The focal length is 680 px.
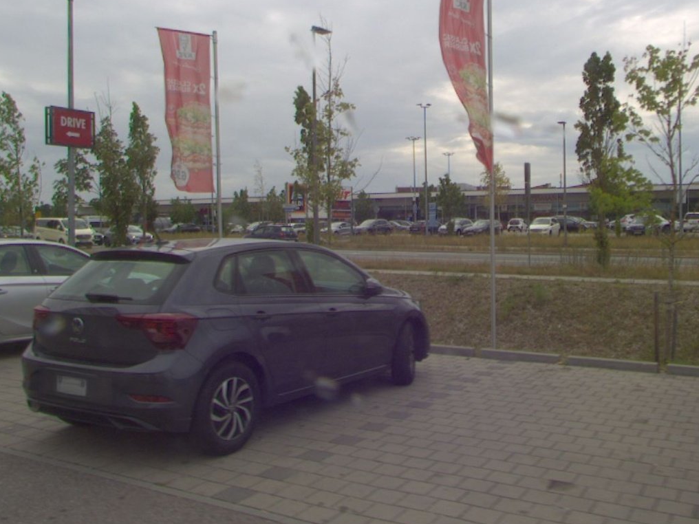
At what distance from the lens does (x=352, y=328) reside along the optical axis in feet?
19.6

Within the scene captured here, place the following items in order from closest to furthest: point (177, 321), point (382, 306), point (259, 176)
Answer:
point (177, 321) → point (382, 306) → point (259, 176)

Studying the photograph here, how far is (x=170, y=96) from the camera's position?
1699 cm

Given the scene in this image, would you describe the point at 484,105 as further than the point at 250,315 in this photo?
Yes

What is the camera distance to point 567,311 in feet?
48.4

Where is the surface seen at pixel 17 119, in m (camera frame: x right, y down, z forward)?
(-10.69, -4.43, 22.44)

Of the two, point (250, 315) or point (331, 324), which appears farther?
point (331, 324)

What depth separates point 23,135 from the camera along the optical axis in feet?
73.0

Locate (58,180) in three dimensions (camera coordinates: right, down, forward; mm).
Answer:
(-7287, -1994, 17447)

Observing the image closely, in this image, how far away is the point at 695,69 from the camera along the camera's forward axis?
10.9m

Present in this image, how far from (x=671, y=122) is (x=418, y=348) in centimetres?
663

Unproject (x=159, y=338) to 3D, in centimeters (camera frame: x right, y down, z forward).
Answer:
(-122, 47, 447)

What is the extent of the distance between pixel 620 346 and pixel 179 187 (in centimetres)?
1092

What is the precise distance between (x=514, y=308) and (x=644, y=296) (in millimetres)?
2850

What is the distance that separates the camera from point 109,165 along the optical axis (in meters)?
18.0

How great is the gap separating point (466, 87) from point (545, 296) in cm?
512

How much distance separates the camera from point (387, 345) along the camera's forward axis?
6.41 meters

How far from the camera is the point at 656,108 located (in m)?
10.7

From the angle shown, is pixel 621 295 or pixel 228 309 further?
pixel 621 295

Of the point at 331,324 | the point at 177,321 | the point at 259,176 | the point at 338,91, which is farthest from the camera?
the point at 259,176

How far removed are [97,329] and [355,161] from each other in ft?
35.2

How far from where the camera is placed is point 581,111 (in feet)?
64.8

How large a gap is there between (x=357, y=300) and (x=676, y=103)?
7986 millimetres
